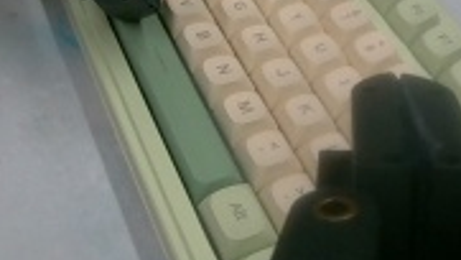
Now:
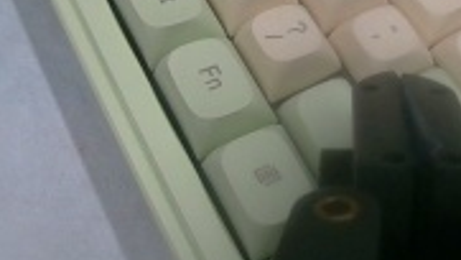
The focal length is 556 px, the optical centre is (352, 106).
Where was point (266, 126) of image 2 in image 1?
out of view
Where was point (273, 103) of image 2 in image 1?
out of view
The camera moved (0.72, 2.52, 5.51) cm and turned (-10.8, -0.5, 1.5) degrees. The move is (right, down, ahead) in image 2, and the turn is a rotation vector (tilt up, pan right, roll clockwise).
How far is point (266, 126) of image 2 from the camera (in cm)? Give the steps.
Match in image 1: out of view, so can't triangulate
Depth by eye ≈ 10.7 cm
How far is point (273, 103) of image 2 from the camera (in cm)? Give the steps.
Match in image 1: out of view, so can't triangulate
Depth by eye ≈ 11.4 cm
